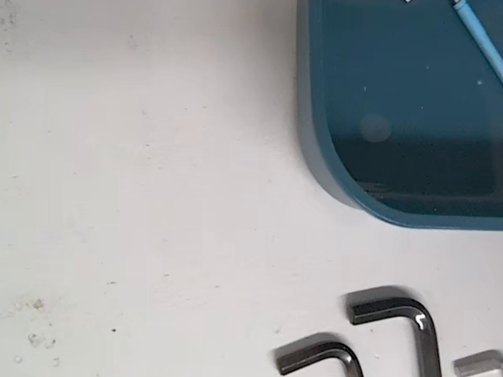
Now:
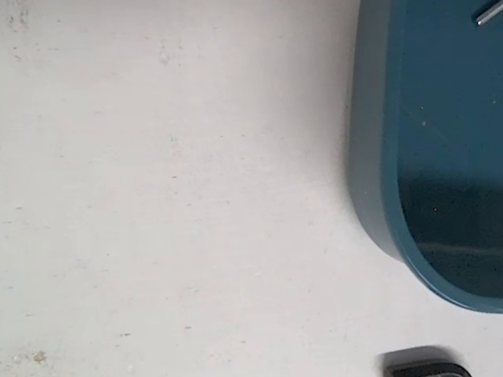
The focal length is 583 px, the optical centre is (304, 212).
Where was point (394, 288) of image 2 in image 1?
[349, 232]
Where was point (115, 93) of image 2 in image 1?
[92, 76]
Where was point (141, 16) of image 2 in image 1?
[111, 12]
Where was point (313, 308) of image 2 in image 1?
[278, 254]
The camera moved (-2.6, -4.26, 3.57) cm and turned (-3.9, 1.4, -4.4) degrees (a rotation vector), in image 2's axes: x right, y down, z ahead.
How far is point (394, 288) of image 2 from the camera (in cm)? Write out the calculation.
Same point in image 1: (349, 232)
Lens distortion: small, but non-square pixels can throw off triangulation
Estimated depth ≈ 28.0 cm
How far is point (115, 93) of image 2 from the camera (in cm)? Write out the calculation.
Same point in image 1: (92, 76)
Lens distortion: small, but non-square pixels can throw off triangulation
Estimated depth ≈ 23.8 cm
